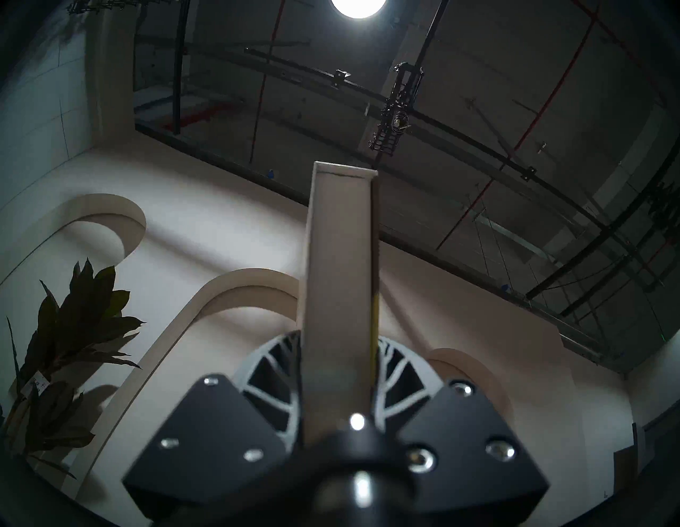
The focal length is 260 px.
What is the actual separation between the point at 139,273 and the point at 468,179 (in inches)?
146.21

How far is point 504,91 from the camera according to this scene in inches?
107.49

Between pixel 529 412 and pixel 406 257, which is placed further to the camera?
pixel 406 257

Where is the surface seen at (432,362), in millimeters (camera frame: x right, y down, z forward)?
(676, 694, 1767)

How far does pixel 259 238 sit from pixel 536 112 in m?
3.662

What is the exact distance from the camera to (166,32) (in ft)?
9.112

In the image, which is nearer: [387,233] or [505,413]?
[505,413]

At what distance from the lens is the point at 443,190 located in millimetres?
3498

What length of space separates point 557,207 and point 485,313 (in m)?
2.414

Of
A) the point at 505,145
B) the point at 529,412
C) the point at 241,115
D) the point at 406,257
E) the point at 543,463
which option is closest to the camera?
the point at 543,463

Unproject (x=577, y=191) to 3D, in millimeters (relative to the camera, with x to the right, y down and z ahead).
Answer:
(3550, -1070, 3209)

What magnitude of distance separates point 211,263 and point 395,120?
4.200 ft

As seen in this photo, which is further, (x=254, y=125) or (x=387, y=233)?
(x=254, y=125)

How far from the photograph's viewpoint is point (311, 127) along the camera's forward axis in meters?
3.424

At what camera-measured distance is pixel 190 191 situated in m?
1.896

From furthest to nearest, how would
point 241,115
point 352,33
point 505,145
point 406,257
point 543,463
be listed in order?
point 241,115, point 505,145, point 352,33, point 406,257, point 543,463

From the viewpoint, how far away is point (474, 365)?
171.7cm

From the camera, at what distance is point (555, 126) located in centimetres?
279.2

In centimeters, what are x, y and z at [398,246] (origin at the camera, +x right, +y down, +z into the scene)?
(55.7, -15.8, 230.8)

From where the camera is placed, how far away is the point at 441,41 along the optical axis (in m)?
2.552

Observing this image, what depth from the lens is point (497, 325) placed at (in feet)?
6.592

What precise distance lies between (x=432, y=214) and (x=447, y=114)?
136.9 centimetres

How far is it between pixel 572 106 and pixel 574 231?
175.5 cm
